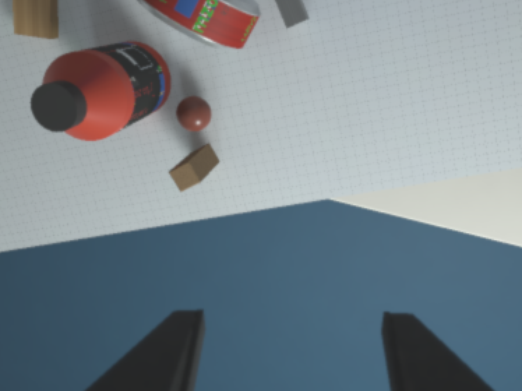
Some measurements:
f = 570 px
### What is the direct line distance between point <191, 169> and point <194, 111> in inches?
1.9 inches

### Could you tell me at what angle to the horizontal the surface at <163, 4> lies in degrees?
9 deg

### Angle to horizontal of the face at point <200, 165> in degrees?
89 deg

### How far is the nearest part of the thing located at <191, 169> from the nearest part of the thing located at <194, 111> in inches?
0.5 inches

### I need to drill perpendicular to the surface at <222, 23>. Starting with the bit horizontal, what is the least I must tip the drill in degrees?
47 deg

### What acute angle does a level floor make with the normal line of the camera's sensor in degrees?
68 deg

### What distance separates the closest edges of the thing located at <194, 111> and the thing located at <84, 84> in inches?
0.5 inches

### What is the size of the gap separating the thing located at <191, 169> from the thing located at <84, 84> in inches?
1.7 inches

